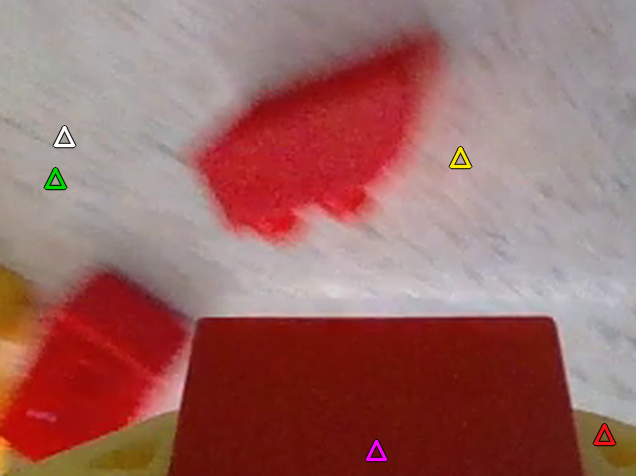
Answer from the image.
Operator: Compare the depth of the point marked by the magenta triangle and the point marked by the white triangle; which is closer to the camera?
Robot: The point marked by the magenta triangle.
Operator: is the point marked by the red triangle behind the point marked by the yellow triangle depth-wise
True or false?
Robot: False.
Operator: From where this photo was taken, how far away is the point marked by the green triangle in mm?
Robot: 232 millimetres.
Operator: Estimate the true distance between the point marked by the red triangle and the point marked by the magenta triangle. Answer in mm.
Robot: 24 millimetres.
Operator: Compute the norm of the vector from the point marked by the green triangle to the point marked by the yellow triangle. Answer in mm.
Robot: 101 millimetres.
